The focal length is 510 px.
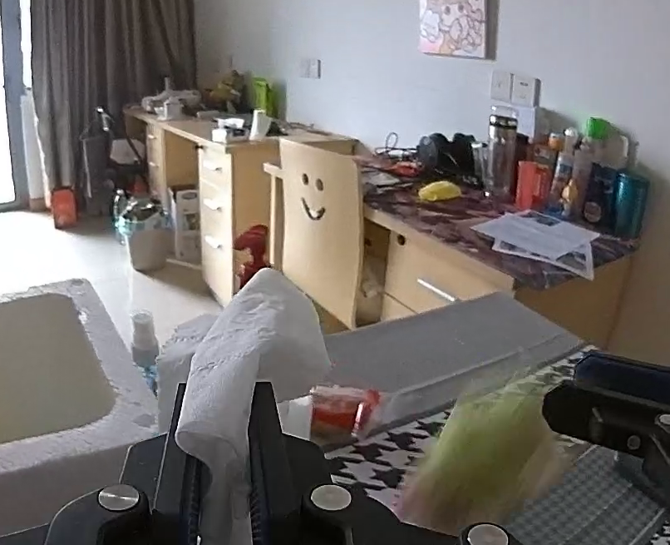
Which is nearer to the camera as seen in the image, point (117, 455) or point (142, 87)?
point (117, 455)

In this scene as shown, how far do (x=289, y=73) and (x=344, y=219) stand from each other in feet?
5.03

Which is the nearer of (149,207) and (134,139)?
(149,207)

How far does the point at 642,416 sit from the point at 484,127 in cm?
151.2

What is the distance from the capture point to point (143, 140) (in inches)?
117.90

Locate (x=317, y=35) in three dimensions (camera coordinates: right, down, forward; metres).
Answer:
(-0.039, -1.075, 2.169)

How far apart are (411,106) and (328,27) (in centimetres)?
63.6

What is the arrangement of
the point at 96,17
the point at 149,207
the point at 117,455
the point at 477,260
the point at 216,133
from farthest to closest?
the point at 96,17
the point at 149,207
the point at 216,133
the point at 477,260
the point at 117,455

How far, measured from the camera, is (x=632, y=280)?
1.18 m

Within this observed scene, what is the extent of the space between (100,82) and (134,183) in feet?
3.11

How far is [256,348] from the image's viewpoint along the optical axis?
0.11 meters

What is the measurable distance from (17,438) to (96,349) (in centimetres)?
12.7

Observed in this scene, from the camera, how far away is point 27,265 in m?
2.41

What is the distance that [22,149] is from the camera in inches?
123.84

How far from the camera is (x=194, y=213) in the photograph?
2536mm

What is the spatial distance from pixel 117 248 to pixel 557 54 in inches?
95.94

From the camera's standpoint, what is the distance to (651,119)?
105.5cm

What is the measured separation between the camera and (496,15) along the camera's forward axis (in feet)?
4.49

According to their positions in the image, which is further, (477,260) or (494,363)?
(477,260)

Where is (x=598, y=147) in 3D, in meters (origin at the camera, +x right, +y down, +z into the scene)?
(0.694, -0.307, 1.173)

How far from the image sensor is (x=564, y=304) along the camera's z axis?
923mm

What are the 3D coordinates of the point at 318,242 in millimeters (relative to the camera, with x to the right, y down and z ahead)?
(-41, -77, 1324)

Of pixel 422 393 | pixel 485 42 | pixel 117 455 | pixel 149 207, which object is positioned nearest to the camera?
pixel 117 455
